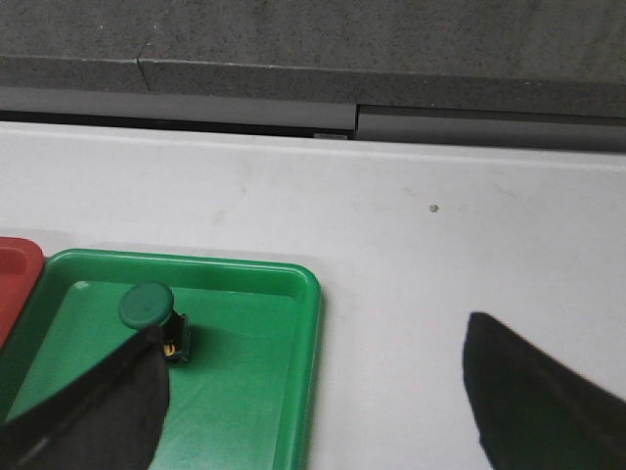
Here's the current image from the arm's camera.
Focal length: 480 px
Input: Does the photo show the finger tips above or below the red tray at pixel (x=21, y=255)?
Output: below
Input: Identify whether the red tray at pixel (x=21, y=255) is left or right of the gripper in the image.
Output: left
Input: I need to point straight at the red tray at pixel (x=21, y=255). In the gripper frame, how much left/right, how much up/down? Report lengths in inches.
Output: left: 10.4 inches, down: 4.3 inches
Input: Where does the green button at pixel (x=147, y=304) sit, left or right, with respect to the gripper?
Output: left
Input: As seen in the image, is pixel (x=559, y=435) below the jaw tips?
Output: yes
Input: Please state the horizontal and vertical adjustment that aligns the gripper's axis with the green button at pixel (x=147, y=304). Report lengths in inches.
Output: left: 4.7 inches, down: 4.0 inches
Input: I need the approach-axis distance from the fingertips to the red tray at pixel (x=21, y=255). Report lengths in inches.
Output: 11.8 inches
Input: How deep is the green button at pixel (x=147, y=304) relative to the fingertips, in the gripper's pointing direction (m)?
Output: 0.203 meters
